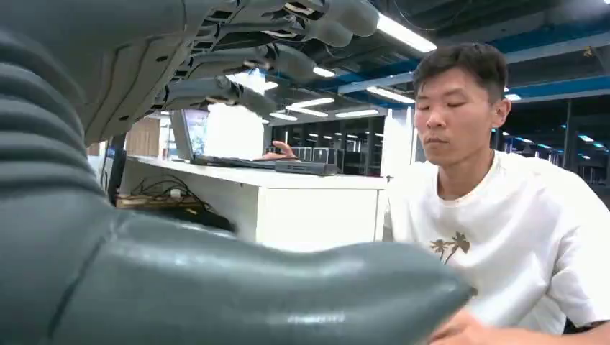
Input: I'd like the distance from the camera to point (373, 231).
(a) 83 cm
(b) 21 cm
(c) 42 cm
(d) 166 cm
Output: c
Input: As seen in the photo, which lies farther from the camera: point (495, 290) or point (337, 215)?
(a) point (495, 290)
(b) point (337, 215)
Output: a
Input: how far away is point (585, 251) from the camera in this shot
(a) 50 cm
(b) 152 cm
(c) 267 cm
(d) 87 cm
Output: a
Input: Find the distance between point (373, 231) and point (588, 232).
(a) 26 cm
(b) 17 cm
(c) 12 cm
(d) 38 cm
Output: d
